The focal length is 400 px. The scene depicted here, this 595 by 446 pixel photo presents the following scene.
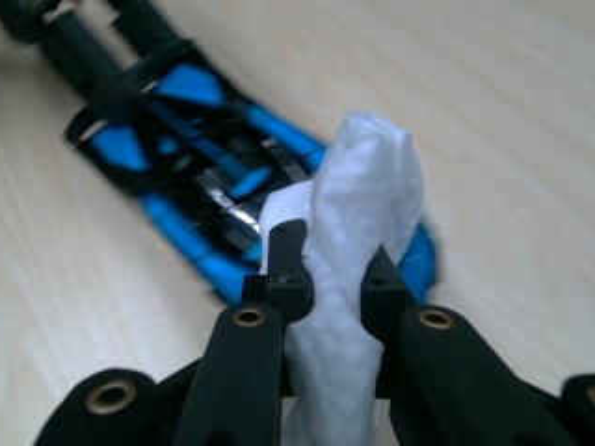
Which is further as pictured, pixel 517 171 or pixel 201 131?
pixel 517 171

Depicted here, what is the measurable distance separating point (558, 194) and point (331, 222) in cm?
13.7

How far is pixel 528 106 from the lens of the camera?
20.8 centimetres

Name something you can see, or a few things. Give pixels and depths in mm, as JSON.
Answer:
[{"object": "car", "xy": [192, 175], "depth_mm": 147}, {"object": "bunched white wipe", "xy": [359, 223], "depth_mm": 85}]

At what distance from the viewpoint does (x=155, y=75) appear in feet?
0.531

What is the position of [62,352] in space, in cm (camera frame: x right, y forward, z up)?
(-8.0, 13.3, -4.4)

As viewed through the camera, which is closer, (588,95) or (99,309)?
(99,309)

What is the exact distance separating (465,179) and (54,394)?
0.177 meters

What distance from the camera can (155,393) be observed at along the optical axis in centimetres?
5.6

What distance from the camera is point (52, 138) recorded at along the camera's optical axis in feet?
0.636

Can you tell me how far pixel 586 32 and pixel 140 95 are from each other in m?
0.260

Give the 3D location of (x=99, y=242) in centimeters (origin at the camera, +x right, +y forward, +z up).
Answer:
(-8.0, 15.9, -0.8)

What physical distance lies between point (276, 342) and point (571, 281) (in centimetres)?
13.4

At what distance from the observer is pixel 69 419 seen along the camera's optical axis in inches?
1.98

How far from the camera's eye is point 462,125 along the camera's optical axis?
0.657ft

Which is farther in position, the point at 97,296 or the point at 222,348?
the point at 97,296

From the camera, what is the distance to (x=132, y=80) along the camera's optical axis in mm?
152

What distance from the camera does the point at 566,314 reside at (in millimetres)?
143
